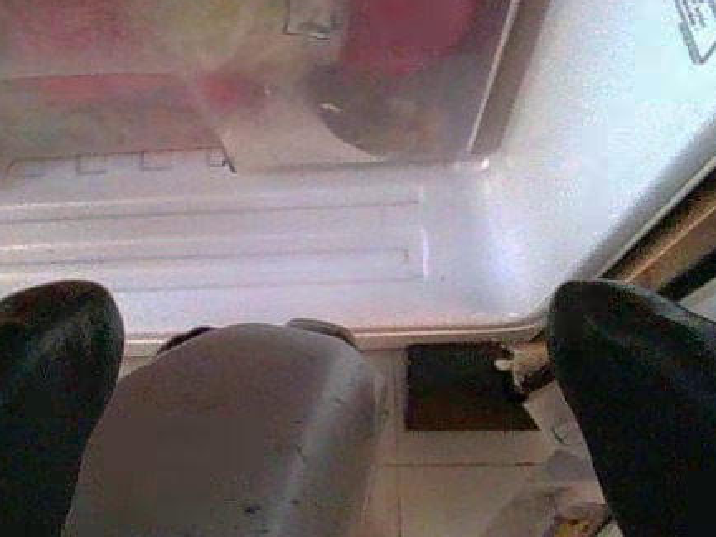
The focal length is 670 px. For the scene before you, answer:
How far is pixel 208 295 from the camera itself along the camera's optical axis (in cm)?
42.2

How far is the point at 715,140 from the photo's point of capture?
209 millimetres

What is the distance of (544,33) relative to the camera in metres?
0.31

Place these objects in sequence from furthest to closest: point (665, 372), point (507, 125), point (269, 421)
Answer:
point (507, 125) → point (269, 421) → point (665, 372)

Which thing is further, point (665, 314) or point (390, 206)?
point (390, 206)

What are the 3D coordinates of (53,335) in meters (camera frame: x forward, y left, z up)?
(0.076, 0.035, -0.008)

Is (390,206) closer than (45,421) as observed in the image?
No

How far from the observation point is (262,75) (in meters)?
0.35

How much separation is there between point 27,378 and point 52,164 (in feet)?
1.35

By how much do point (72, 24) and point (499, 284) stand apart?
0.27 m

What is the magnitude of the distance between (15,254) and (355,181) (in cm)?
22.6

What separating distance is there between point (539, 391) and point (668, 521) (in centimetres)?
41.0

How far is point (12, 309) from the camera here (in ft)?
0.25

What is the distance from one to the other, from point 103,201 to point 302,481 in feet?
1.17

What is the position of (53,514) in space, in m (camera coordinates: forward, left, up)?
(0.079, 0.037, -0.030)

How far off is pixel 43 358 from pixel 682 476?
0.231 feet

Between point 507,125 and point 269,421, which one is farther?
point 507,125

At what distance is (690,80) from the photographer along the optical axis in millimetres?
205

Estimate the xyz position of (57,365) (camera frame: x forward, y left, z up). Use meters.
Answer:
(0.076, 0.035, -0.011)

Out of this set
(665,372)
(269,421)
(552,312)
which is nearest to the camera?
(665,372)

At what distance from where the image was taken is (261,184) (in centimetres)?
44.4

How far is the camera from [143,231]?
0.43m

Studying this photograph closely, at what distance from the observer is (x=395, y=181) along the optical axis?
1.452ft
